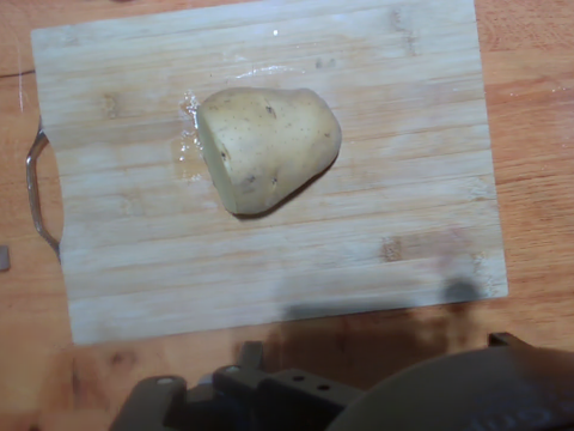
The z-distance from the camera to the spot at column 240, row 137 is 13.5 in.
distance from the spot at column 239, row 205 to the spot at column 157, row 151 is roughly 3.5 in
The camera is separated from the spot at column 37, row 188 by 16.7 in.
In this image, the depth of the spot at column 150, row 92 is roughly 16.0 in.
